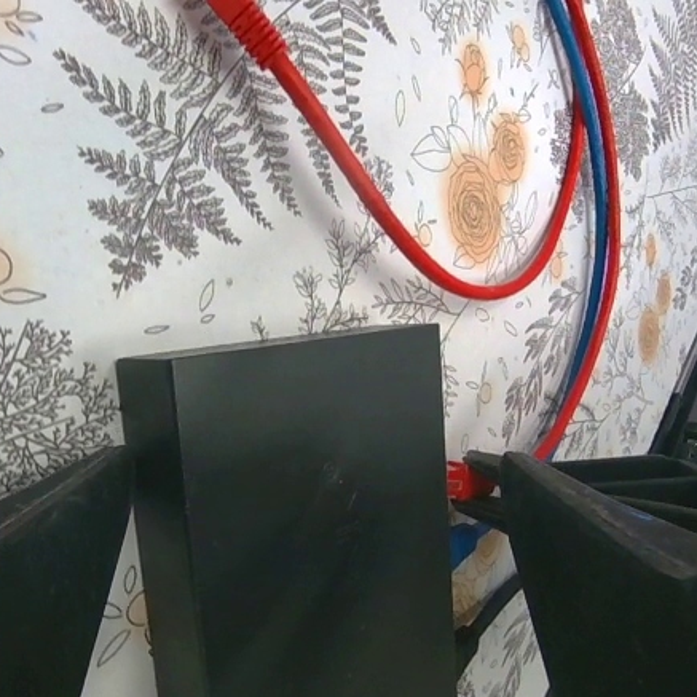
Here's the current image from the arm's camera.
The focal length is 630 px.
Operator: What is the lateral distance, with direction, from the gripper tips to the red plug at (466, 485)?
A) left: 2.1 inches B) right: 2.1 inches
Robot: B
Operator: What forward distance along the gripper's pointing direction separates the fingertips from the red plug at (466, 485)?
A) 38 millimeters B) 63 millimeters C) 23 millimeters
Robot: A
